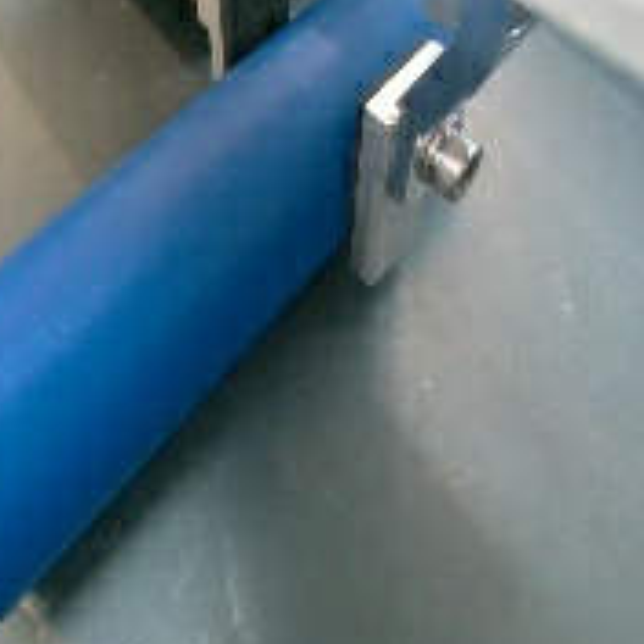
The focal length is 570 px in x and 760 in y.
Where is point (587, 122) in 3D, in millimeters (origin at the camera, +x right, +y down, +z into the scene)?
(83, -47, 182)

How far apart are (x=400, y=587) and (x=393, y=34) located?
90 mm

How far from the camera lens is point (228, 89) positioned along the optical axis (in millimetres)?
116

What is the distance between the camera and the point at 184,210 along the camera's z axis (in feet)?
0.34

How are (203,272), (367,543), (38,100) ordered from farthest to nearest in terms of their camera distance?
1. (38,100)
2. (367,543)
3. (203,272)

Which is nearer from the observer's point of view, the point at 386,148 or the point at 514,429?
the point at 386,148

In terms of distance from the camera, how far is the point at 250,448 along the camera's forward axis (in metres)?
0.13

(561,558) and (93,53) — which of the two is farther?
(93,53)

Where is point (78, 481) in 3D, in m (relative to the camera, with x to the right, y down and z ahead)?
(-0.041, 0.020, 0.095)

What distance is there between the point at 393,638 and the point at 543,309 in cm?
7.5

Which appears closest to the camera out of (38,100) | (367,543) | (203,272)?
(203,272)

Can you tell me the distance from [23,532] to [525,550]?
0.328 ft

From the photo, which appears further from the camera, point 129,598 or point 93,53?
point 93,53

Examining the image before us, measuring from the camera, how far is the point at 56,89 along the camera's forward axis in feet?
0.55

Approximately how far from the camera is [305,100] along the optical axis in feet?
0.38

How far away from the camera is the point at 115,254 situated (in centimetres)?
9.7

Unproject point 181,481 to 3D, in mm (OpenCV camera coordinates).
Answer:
(-31, 26, 125)

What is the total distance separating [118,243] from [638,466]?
122 millimetres

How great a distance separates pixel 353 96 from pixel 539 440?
0.07 metres

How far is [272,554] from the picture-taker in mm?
122

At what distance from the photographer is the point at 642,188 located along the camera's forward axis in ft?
0.57

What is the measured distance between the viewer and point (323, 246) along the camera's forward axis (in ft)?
0.42

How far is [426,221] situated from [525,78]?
0.06 meters
